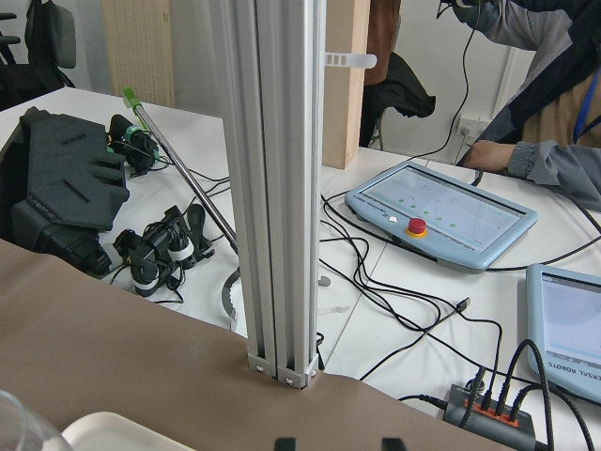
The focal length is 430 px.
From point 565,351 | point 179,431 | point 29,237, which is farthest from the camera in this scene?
point 29,237

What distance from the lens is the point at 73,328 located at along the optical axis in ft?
1.62

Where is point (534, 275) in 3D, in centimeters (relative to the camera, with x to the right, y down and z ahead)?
(35.7, 7.9, 66.5)

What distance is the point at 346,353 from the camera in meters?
0.59

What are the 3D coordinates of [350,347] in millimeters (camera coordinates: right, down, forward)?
(67, 169, 597)

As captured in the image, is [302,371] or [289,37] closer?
[289,37]

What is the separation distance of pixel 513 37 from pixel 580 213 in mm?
598

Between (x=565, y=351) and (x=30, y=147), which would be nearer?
(x=565, y=351)

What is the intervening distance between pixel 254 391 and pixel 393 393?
0.667ft

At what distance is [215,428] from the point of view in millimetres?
398

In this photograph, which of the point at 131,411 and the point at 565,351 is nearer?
the point at 131,411

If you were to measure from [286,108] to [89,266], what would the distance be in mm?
545

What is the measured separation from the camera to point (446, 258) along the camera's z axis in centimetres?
70.3

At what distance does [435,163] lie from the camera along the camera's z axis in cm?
101.0

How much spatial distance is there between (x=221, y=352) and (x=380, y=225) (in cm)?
40.8

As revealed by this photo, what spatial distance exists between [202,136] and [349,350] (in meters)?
0.73

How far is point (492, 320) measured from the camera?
0.63 metres

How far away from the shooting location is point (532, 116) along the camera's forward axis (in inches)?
44.19

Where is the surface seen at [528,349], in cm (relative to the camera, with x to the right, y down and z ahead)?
(29.8, 16.6, 57.0)

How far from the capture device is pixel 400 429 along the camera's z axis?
1.305ft

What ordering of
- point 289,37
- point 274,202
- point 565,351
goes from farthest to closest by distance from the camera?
point 565,351, point 274,202, point 289,37

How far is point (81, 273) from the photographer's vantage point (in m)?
0.56

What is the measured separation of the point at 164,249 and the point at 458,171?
2.198 ft
